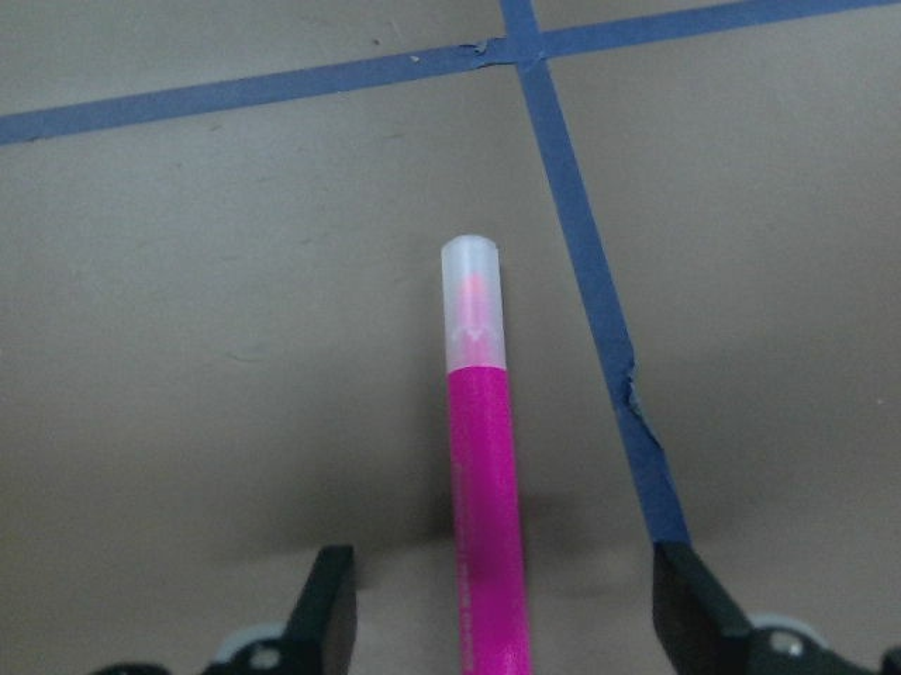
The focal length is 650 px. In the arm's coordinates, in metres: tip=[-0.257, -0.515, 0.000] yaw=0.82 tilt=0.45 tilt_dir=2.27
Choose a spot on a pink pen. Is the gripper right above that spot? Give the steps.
Pink pen: at (487, 477)
Going straight down, the gripper lands at: (501, 573)
Error right in the picture ≈ -0.004 m
Error up in the picture ≈ 0.021 m
Picture right, in the arm's axes = (cos(yaw), sin(yaw)) = (cos(0.82), sin(0.82)) = (0.682, 0.731)
Picture up, in the arm's axes = (-sin(yaw), cos(yaw)) = (-0.731, 0.682)
Move = error right × picture right + error up × picture up = -0.004 × (0.682, 0.731) + 0.021 × (-0.731, 0.682) = (-0.018, 0.011) m
Target = tip + move = (-0.257, -0.515) + (-0.018, 0.011) = (-0.275, -0.504) m
Length of the move = √((-0.018)² + 0.011²) = 0.021 m
Lined up (within 0.02 m)? 0.021 ≥ 0.02, so no
